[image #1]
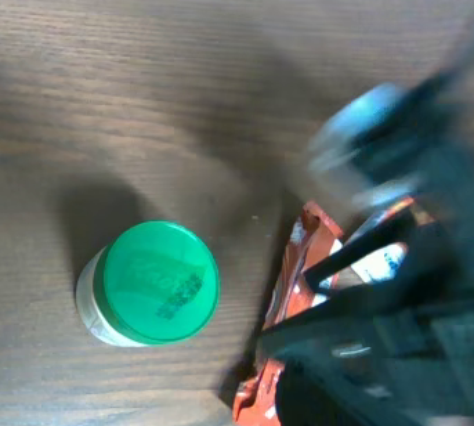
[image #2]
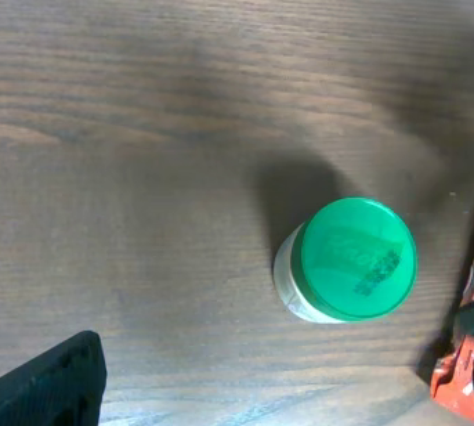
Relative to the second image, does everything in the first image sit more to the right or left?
Left
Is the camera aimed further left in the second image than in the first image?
Yes
